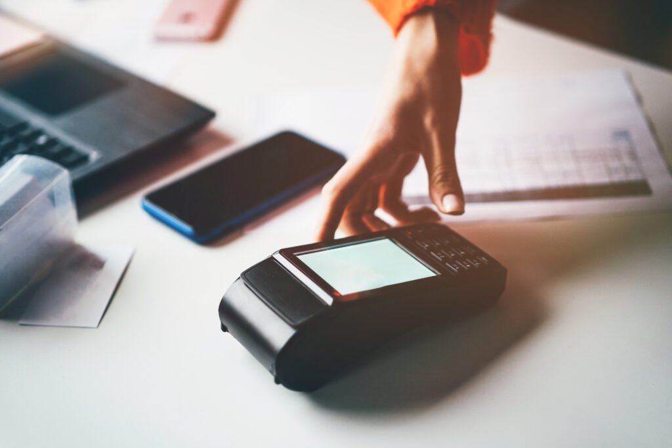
width across the card payment terminal at x=354, y=298: 2.5 inches
camera-to-card payment terminal at x=354, y=298 distance: 20.0 inches
the card payment terminal at x=354, y=298 tip-to-tip length: 6.1 inches
distance from the card payment terminal at x=354, y=298 to the payment terminal screen at x=365, y=266: 1.6 inches
the payment terminal screen at x=365, y=266 camera distance: 21.4 inches
camera range to the smartphone at x=241, y=185: 25.7 inches
spatial distance the white card at x=78, y=287 to the smartphone at x=241, y=185: 5.3 inches
